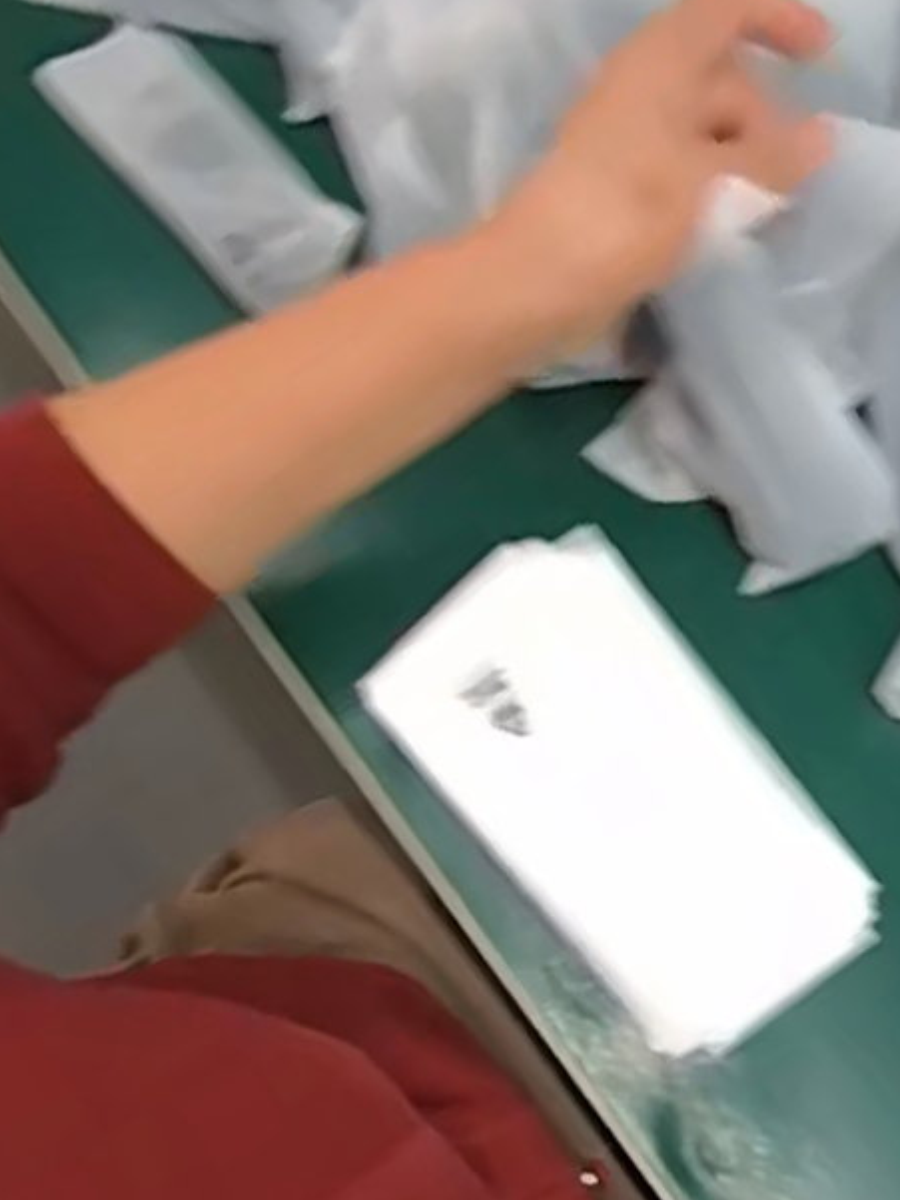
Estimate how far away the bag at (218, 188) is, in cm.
48.8
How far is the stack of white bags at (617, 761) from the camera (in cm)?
44.5
